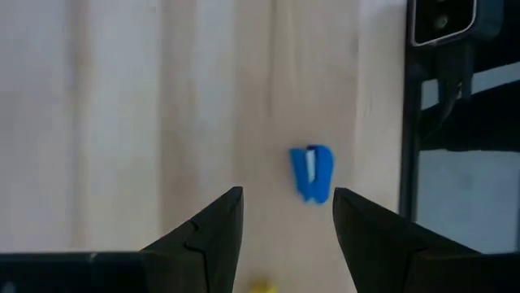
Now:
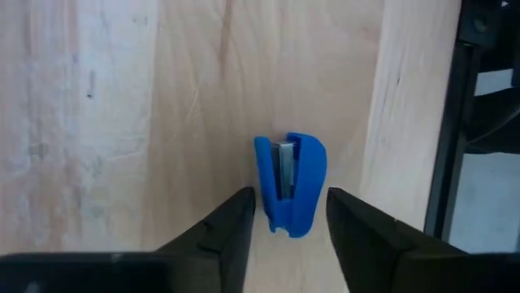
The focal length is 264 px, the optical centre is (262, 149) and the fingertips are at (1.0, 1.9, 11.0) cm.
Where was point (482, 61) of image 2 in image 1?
[422, 83]
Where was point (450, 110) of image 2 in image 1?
[406, 121]
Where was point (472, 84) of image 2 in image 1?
[418, 102]
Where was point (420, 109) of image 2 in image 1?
[387, 122]
